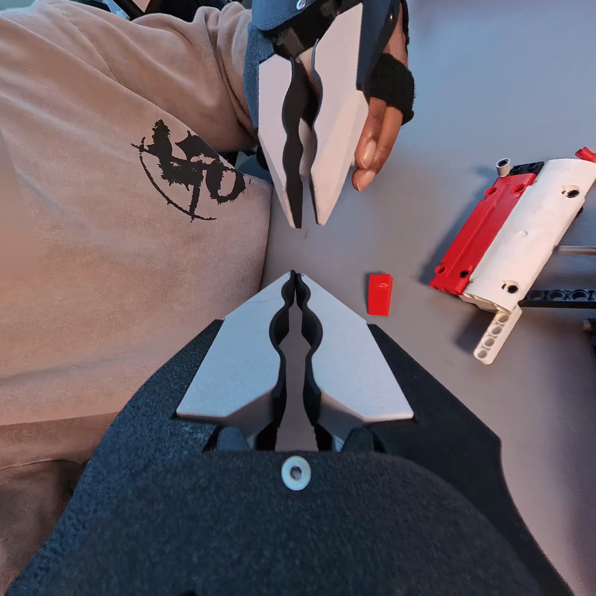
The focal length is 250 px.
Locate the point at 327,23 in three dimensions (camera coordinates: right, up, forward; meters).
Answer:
(0.017, 0.153, 0.139)

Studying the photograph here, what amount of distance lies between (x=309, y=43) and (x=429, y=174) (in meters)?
0.132

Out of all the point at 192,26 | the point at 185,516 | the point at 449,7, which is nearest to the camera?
the point at 185,516

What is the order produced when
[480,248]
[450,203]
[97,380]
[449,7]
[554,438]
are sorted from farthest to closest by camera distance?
[449,7] → [97,380] → [450,203] → [480,248] → [554,438]

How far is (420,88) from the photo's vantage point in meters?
0.246

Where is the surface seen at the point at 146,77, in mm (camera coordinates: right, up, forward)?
(-181, 263, 298)

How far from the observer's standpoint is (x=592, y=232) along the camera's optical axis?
0.143 m

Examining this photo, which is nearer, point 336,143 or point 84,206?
point 336,143

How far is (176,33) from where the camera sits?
1.025 feet

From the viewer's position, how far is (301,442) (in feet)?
0.691

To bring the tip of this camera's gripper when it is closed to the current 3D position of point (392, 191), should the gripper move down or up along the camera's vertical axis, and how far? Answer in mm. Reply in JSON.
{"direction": "up", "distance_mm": 83}

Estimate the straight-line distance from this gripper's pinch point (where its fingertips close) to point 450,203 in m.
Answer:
0.140

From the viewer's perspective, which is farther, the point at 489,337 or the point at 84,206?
the point at 84,206

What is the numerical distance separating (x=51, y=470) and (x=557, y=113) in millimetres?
480

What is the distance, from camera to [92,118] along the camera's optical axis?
0.857ft

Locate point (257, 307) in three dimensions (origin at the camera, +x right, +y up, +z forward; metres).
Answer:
(-0.017, -0.004, 0.104)

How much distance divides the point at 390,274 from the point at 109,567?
209 mm

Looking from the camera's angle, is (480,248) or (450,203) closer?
(480,248)

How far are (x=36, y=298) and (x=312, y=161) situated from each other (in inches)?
9.67

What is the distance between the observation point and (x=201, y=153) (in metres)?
0.309

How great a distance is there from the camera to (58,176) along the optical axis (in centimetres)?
23.1

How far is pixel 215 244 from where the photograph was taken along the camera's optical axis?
0.296 m

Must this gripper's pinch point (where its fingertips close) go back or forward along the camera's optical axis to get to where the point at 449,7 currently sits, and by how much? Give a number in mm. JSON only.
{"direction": "forward", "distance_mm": 100}

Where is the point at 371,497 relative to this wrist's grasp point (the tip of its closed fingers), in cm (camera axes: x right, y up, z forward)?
(1.4, -5.1, -10.6)

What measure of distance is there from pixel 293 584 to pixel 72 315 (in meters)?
0.269

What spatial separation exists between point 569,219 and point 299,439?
234 mm

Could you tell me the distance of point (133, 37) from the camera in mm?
292
